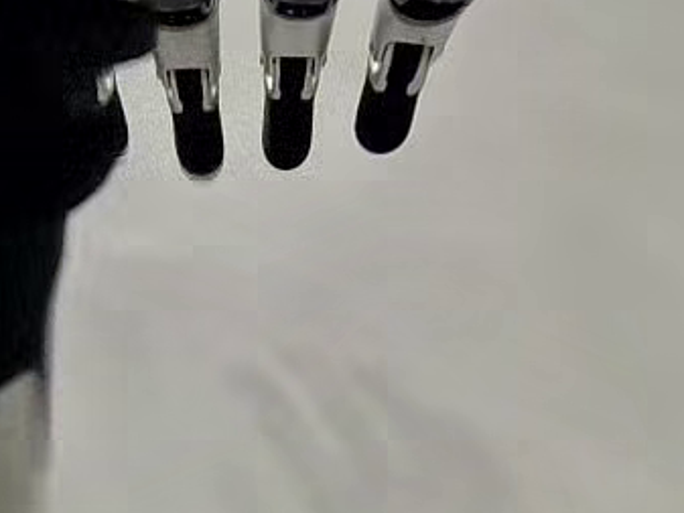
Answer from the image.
Where along the depth axis is the spot at x=603, y=434, counting from the camera? Answer: around 31.3 cm
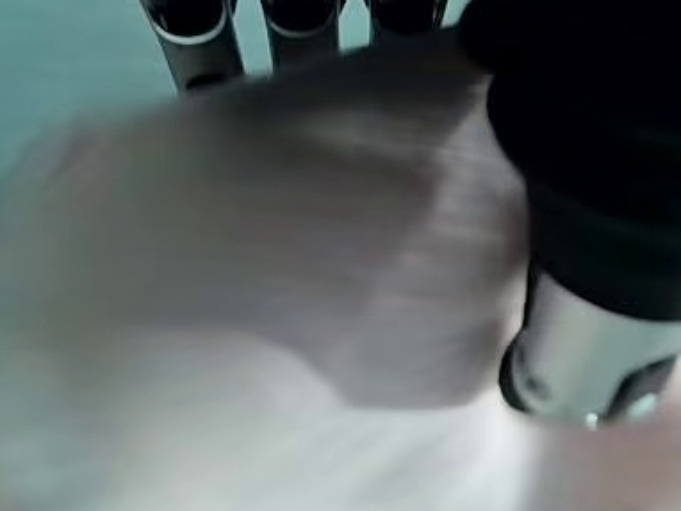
Where along the depth axis is the spot at x=90, y=170, counting from the camera? Answer: around 13.0 cm
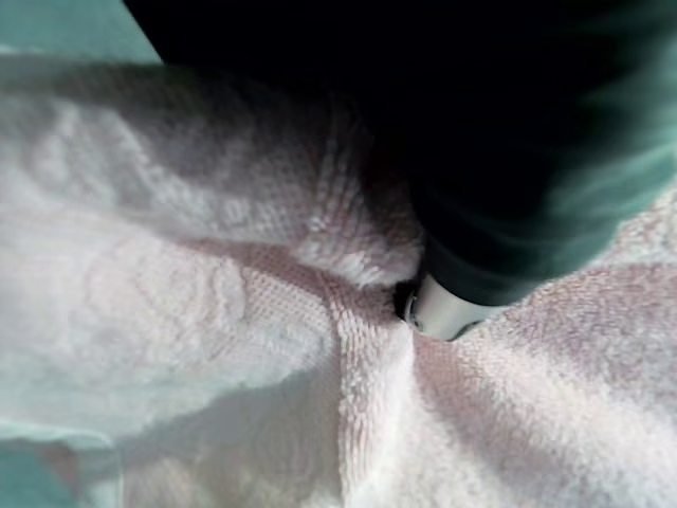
Where along the depth axis is the spot at x=308, y=178, counting from the camera? Answer: around 10.2 cm
